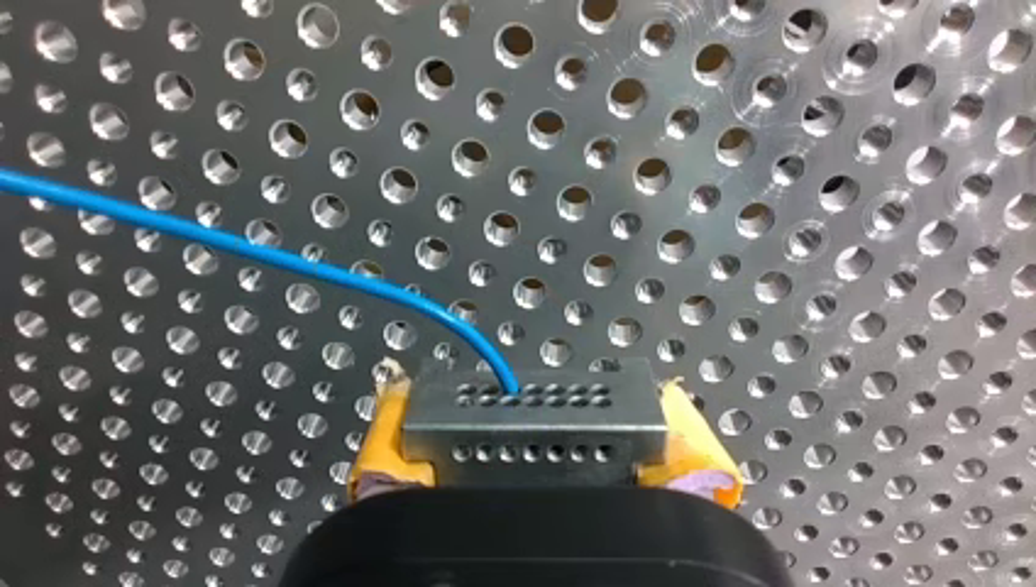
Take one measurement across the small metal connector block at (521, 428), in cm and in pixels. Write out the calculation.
True size ≈ 4.0 cm
Endpoints: (403, 434), (664, 421)
Size in the image = √((664 - 403)² + (434 - 421)²) = 261 px
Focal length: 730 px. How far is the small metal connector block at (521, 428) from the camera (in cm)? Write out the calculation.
Distance from the camera = focal length × true size / size in the image = 730 × 4.0 / 261 = 11.2 cm
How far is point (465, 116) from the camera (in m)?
0.17
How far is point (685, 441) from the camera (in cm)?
11.3
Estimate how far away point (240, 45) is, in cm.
17.1
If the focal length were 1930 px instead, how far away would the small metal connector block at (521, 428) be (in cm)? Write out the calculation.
Distance from the camera = focal length × true size / size in the image = 1930 × 4.0 / 261 = 29.6 cm
